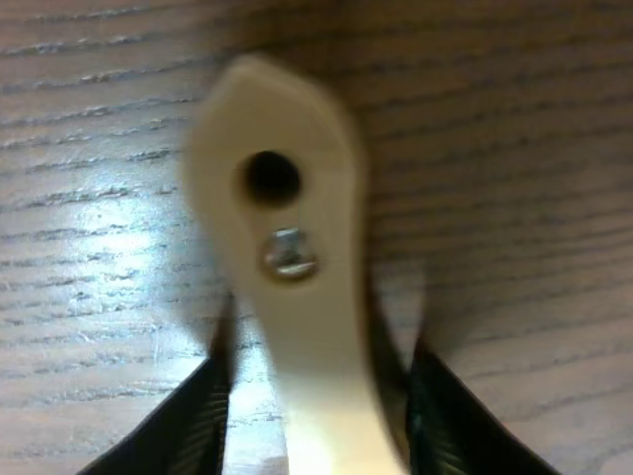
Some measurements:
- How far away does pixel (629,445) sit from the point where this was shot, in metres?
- About 0.112 metres.
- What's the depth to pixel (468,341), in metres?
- About 0.095 metres.
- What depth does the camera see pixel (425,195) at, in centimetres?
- About 7.9 centimetres.
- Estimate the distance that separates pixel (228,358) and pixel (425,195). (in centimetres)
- About 5.4 centimetres.
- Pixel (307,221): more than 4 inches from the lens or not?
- No.
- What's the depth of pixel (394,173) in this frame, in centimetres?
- About 7.7 centimetres.
